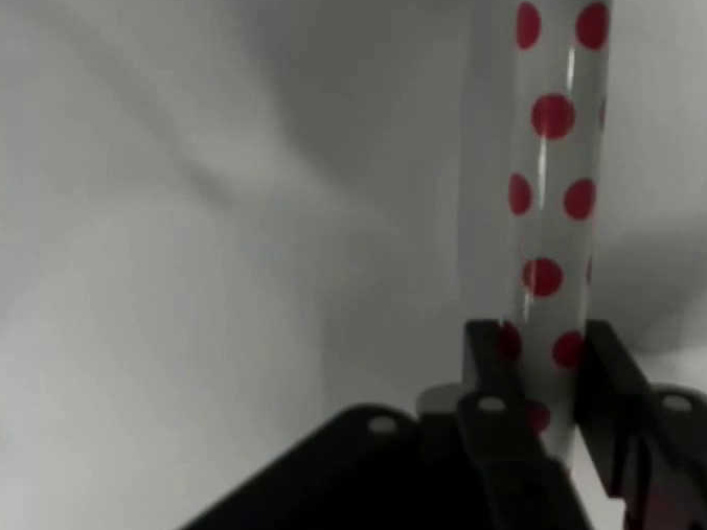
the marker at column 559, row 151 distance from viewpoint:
14 cm
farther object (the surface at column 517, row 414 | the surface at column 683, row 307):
the surface at column 683, row 307
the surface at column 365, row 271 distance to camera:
18 cm
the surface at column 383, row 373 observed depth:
18 cm
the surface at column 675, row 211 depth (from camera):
17 cm
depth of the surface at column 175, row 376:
19 cm
